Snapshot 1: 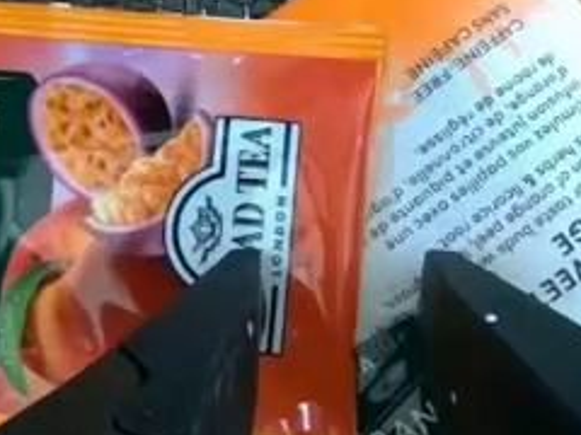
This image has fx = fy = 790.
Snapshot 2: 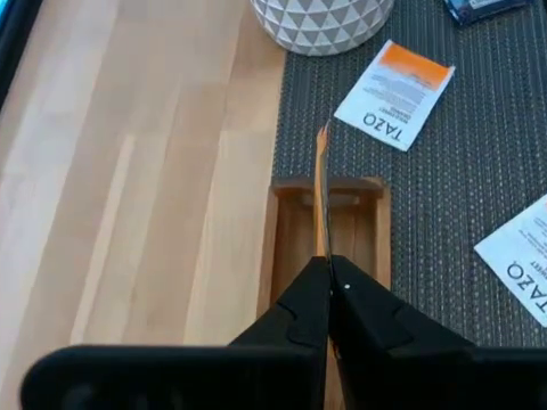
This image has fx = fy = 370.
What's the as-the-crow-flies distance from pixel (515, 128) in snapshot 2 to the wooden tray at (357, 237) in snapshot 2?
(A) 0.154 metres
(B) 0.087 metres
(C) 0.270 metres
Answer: A
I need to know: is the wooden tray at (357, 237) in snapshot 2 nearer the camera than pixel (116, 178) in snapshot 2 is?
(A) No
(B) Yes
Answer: B
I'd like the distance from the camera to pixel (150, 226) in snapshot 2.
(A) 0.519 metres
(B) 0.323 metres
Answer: B
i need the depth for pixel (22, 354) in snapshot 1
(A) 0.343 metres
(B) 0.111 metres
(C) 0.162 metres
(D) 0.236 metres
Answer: B
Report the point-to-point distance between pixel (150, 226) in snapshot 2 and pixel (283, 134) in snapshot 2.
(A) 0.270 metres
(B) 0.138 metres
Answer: B
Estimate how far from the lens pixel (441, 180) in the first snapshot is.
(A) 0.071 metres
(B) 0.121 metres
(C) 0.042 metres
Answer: B
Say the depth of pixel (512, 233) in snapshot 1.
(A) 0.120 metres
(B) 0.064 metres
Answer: A
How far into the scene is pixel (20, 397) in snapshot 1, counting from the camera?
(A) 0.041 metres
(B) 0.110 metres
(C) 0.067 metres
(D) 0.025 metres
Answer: B
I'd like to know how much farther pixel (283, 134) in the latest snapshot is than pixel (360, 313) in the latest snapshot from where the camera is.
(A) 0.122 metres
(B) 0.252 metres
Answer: B
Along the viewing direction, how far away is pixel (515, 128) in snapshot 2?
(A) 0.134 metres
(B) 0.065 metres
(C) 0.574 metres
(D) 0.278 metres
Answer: D
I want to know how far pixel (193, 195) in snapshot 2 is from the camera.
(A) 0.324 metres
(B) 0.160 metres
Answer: A
